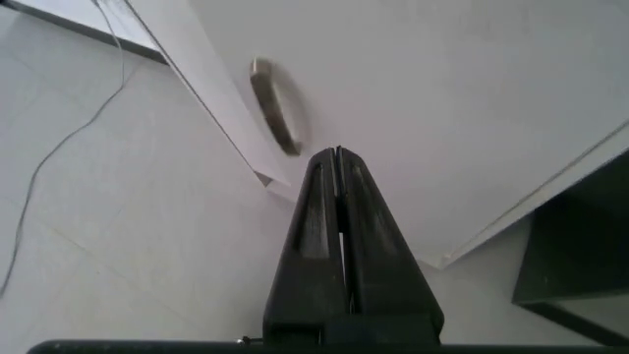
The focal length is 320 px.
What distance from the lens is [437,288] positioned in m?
0.80

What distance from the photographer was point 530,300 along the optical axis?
26.78 inches

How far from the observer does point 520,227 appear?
82.6 centimetres

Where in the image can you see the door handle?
(275,108)
